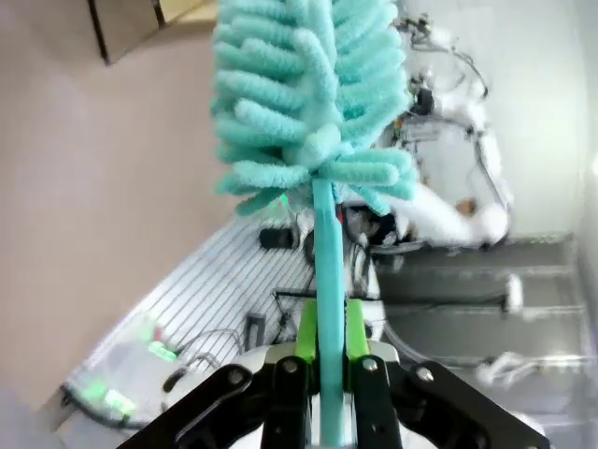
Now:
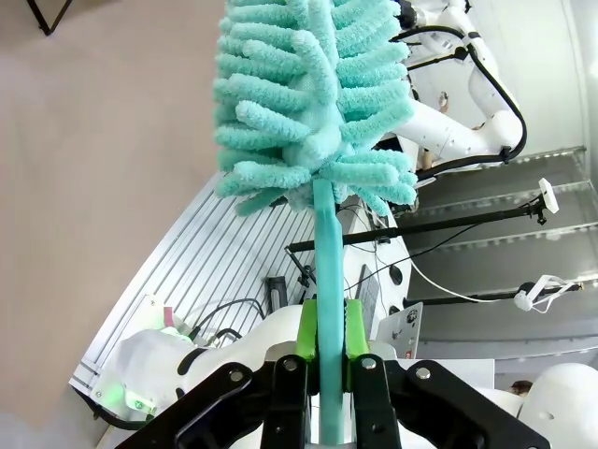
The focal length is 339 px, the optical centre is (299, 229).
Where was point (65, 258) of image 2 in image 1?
[88, 270]
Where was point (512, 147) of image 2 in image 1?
[494, 241]
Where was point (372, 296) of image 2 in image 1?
hidden
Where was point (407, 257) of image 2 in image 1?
[380, 315]
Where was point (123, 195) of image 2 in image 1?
[146, 224]
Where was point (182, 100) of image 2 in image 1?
[210, 147]
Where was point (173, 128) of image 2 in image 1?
[197, 172]
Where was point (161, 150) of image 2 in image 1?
[184, 190]
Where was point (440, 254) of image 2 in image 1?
[413, 315]
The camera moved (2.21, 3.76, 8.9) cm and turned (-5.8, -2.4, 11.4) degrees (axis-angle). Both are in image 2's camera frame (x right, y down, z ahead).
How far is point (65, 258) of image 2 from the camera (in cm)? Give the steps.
Same point in image 1: (88, 270)
Lens distortion: too large to triangulate
Depth ≈ 36.9 cm
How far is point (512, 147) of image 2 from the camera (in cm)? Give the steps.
Same point in image 1: (494, 241)
Lens distortion: too large to triangulate
Depth ≈ 74.1 cm
